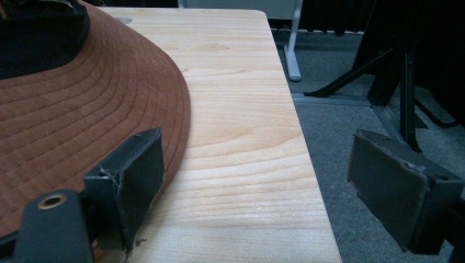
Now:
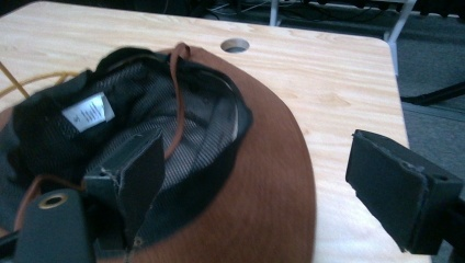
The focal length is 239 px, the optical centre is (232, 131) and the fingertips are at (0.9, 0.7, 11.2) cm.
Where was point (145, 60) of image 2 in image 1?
out of view
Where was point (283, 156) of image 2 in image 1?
[153, 83]
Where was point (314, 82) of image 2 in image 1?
[195, 38]
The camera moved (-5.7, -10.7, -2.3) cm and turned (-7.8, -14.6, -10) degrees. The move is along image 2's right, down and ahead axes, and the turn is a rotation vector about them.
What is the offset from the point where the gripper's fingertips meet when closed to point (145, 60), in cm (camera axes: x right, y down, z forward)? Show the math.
Match in image 1: out of view, so can't triangulate
Estimated depth ≈ 25.3 cm
Right of the camera = (x - centre x) × depth / focal length = (145 - 232) × 25.3 / 239 = -9.2 cm
Down from the camera = (y - centre y) × depth / focal length = (60 - 131) × 25.3 / 239 = -7.5 cm
Offset = (right, down, depth) - fingertips = (-9.2, -7.5, 25.3) - (0.9, 0.7, 11.2) = (-10.1, -8.2, 14.1) cm
Would closing now pinch that exact spot? no
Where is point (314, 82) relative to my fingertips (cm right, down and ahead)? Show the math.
Match in image 1: (195, 38)
Lens distortion: small
With the camera's turn undone = (195, 38) rotated by (7.8, 14.6, 10) degrees = (277, -2)
Shift in y = -2 - 82 = -84 px
Pixels from centre = -2 - 131 = -133 px
Depth = (focal length × move down - pixels from centre × move ahead) / shift = (239 × (-10.7) - (-133) × (-2.3)) / (-84) = (-2557.3 - 305.9) / (-84) = -2863.2 / (-84) = 34.1 cm
Right of the camera = (x - centre x) × depth / focal length = (314 - 232) × 34.1 / 239 = 11.7 cm
Down from the camera = (y - centre y) × depth / focal length = (82 - 131) × 34.1 / 239 = -7.0 cm
Offset = (right, down, depth) - fingertips = (11.7, -7.0, 34.1) - (0.9, 0.7, 11.2) = (10.8, -7.7, 22.9) cm
Would closing now pinch that exact spot? no
